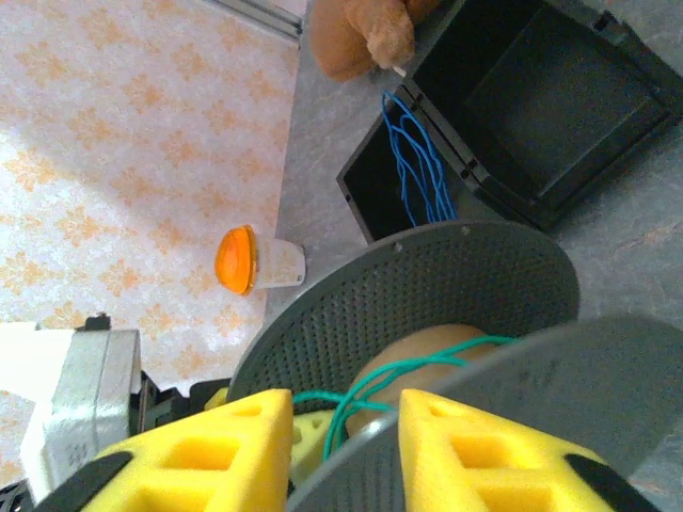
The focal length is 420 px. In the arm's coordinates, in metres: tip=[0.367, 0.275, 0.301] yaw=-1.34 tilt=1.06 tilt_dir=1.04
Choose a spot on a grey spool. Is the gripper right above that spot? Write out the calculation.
Grey spool: at (599, 383)
Going straight down, the gripper lands at: (468, 392)
Error right in the image ≈ 0.016 m
Error up in the image ≈ 0.000 m
Image right, in the arm's axes = (cos(yaw), sin(yaw)) = (cos(-1.34), sin(-1.34)) = (0.229, -0.973)
Image up, in the arm's axes = (-sin(yaw), cos(yaw)) = (0.973, 0.229)
Move = error right × image right + error up × image up = 0.016 × (0.229, -0.973) + 0.000 × (0.973, 0.229) = (0.004, -0.016) m
New position = tip + move = (0.367, 0.275) + (0.004, -0.016) = (0.371, 0.259) m
Length of the move = √(0.004² + (-0.016)²) = 0.016 m
Lined up (within 0.02 m)? 0.016 < 0.02, so yes
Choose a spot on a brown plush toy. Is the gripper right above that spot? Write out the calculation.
Brown plush toy: at (356, 34)
Going straight down, the gripper lands at: (468, 392)
Error right in the image ≈ -0.222 m
Error up in the image ≈ 0.326 m
Image right, in the arm's axes = (cos(yaw), sin(yaw)) = (cos(-1.34), sin(-1.34)) = (0.229, -0.973)
Image up, in the arm's axes = (-sin(yaw), cos(yaw)) = (0.973, 0.229)
Move = error right × image right + error up × image up = -0.222 × (0.229, -0.973) + 0.326 × (0.973, 0.229) = (0.266, 0.291) m
New position = tip + move = (0.367, 0.275) + (0.266, 0.291) = (0.633, 0.566) m
Length of the move = √(0.266² + 0.291²) = 0.394 m
Lined up (within 0.02 m)? 0.394 ≥ 0.02, so no
